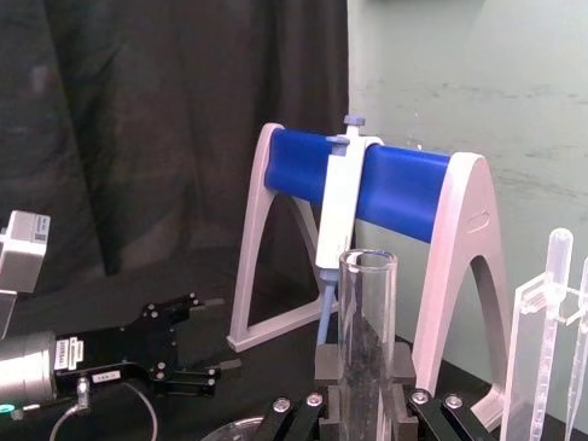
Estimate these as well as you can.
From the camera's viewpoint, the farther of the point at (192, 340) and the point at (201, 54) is the point at (201, 54).
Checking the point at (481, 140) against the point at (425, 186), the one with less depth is the point at (425, 186).
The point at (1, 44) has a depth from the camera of 0.656 meters.
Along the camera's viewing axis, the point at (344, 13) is 0.866 meters out.
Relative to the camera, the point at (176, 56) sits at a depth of 0.800 meters.
